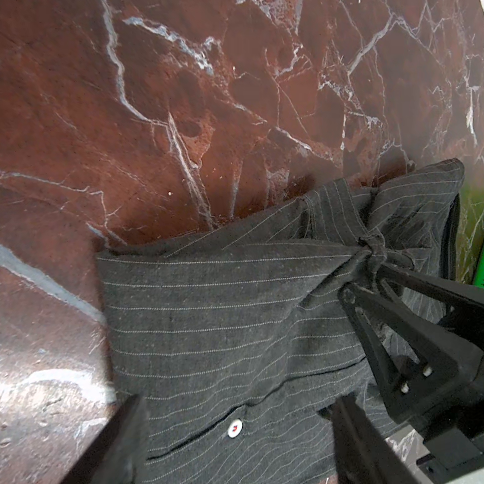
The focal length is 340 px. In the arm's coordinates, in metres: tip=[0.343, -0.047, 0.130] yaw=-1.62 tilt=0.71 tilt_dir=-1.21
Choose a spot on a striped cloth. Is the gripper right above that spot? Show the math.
Striped cloth: pixel (235, 342)
Spot straight below the gripper: (106, 290)
Gap right in the picture: about 0.068 m
Gap up in the picture: about -0.043 m
Picture right, in the arm's axes = (cos(yaw), sin(yaw)) = (cos(-1.62), sin(-1.62)) = (-0.049, -0.999)
Picture up, in the arm's axes = (-sin(yaw), cos(yaw)) = (0.999, -0.049)
Move = gap right * picture right + gap up * picture up = 0.068 * (-0.049, -0.999) + (-0.043) * (0.999, -0.049) = (-0.046, -0.066) m
Goal = tip + move = (0.343, -0.047) + (-0.046, -0.066) = (0.297, -0.113) m
Distance to move = sqrt((-0.046)^2 + (-0.066)^2) = 0.080 m
Lined up (within 0.02 m)? 0.080 >= 0.02, so no
